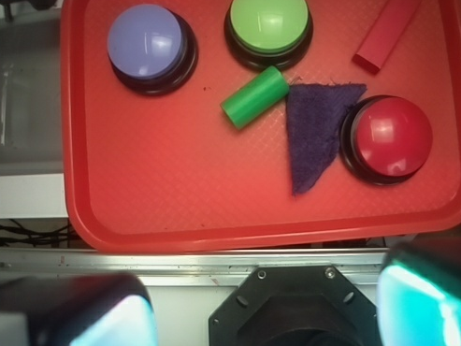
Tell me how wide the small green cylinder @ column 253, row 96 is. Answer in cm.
Roughly 2.9cm
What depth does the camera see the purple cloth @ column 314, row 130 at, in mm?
Roughly 285mm
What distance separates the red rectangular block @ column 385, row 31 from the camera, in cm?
Roughly 29.6cm
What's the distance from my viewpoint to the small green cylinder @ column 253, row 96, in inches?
Roughly 10.9in
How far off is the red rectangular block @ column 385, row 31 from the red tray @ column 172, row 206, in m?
Roughly 0.270m
